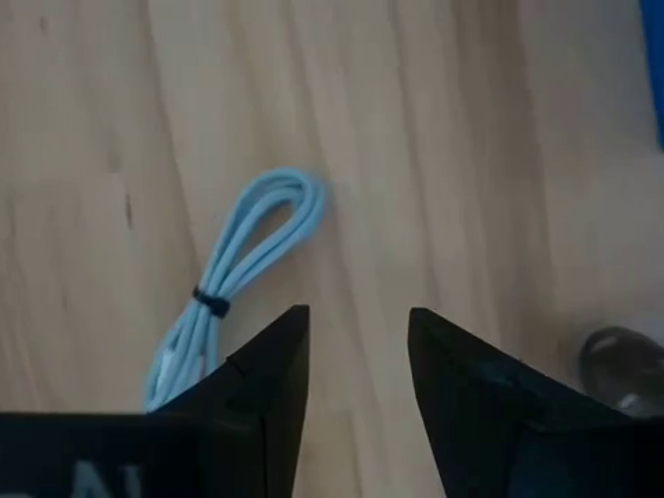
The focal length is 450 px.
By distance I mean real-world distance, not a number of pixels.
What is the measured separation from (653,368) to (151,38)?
0.742 feet

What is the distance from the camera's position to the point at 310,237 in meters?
0.17

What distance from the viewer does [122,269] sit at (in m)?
0.17

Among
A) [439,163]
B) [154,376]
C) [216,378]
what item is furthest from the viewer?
[439,163]

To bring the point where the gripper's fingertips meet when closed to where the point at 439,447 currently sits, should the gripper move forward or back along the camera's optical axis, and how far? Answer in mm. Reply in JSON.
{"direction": "back", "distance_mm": 22}

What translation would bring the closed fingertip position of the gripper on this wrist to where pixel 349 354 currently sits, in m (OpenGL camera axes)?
(-0.002, -0.021, -0.067)

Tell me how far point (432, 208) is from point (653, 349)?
0.339 feet

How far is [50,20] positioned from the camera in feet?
0.54

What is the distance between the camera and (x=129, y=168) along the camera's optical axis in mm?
167

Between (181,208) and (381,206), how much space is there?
76mm

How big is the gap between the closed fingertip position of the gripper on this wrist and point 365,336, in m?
0.07

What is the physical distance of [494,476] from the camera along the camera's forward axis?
0.218 feet

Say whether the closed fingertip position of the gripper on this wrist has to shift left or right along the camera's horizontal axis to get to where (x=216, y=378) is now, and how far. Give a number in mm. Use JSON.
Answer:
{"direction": "left", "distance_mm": 27}

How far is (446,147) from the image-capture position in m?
0.18

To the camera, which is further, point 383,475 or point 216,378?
point 383,475

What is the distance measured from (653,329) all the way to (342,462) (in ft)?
0.46

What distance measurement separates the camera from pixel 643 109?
18.2cm

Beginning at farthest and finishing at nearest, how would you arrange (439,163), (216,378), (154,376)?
(439,163)
(154,376)
(216,378)

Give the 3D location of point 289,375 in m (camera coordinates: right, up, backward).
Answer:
(-0.007, -0.021, -0.074)

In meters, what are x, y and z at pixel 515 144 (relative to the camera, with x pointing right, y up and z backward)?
(0.073, 0.041, -0.178)

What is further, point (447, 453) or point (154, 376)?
point (154, 376)

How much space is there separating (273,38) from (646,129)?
0.15m

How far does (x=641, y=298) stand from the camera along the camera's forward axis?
0.606ft

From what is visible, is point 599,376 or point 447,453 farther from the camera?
point 599,376

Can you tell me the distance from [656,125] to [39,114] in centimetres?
24.1

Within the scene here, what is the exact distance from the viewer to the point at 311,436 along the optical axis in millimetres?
176

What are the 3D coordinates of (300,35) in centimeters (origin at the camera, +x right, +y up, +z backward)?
(-1.2, 8.1, -17.0)
